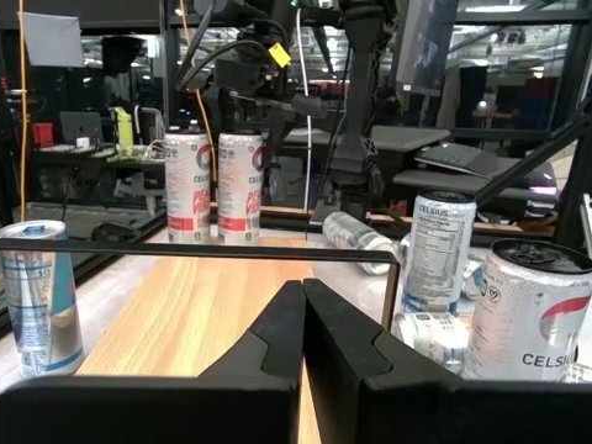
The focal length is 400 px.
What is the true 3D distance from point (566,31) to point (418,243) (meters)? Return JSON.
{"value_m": 3.42}

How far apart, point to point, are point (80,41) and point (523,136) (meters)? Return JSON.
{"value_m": 3.63}

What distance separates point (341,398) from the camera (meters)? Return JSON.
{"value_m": 0.07}

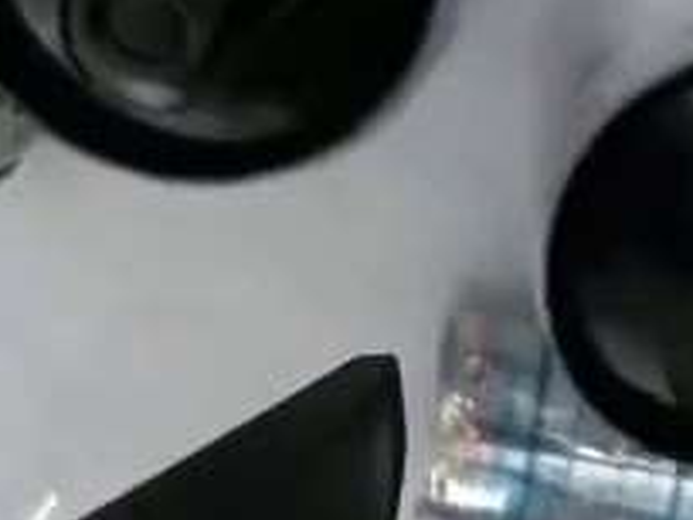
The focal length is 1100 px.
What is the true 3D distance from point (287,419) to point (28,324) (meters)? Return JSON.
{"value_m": 0.24}

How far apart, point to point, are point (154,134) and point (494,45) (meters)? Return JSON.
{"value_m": 0.16}

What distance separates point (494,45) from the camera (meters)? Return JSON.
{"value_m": 0.27}

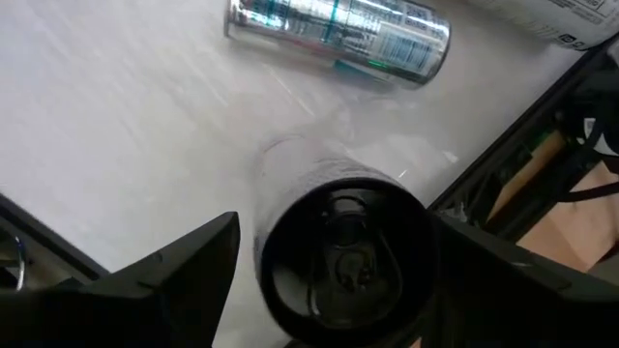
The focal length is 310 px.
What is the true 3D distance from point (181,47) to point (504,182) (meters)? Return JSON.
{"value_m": 0.26}

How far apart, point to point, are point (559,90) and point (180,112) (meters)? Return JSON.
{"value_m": 0.29}

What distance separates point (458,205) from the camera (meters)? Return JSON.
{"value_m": 0.24}

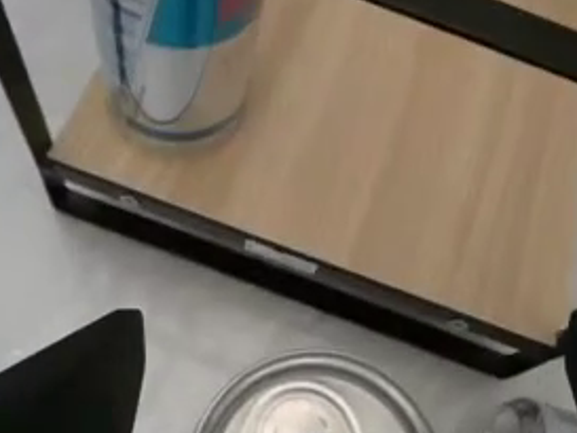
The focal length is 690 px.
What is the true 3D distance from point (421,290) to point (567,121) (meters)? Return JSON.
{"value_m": 0.11}

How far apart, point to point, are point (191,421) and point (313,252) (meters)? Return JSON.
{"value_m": 0.08}

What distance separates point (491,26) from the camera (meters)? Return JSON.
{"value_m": 0.12}

